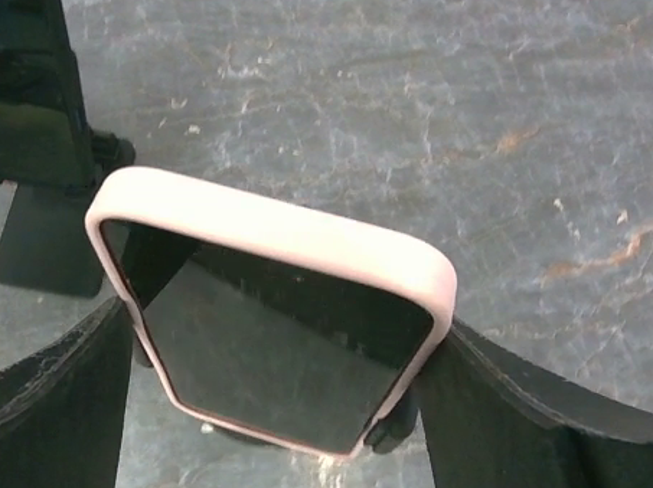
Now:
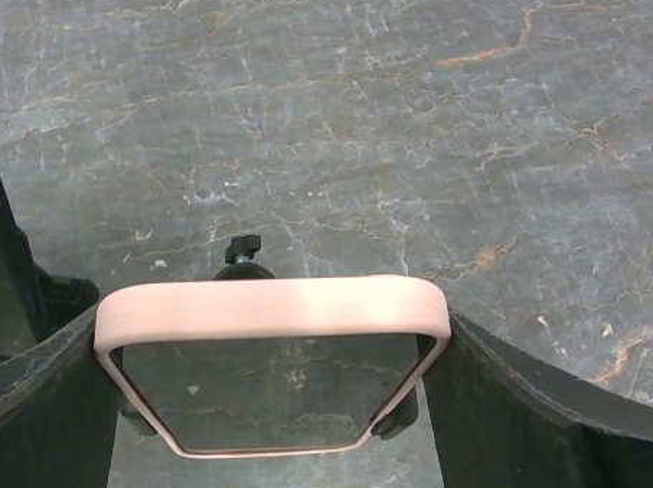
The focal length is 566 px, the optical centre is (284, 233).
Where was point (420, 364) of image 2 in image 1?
on the gripper
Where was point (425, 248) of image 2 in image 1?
[449, 130]
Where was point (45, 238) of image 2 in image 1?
[87, 101]
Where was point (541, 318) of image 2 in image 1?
[557, 201]
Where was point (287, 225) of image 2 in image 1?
[316, 101]
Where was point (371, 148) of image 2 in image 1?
[401, 35]
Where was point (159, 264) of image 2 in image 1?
[192, 130]
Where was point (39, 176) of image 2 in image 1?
[82, 45]
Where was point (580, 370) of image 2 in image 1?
[590, 253]
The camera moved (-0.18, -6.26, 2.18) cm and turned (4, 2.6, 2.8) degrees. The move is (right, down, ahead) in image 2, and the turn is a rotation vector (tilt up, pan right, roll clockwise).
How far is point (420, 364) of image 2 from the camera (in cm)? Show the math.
Match in image 1: it moves with the camera, so can't triangulate
Depth by eye ≈ 13.2 cm
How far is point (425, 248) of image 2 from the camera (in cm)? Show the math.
Match in image 1: (449, 130)
Lens distortion: small
Corrected for the turn = (449, 130) rotated by (-4, -2.6, -2.8) degrees = (416, 164)
Parallax in y = 164 - 248 = -84 px
Pixels from centre = 164 - 233 = -69 px
Depth = (focal length * move down - pixels from centre * move ahead) / parallax = (566 * (-6.26) - (-69) * 2.18) / (-84) = (-3543.16 - (-150.42)) / (-84) = -3392.74 / (-84) = 40.4 cm
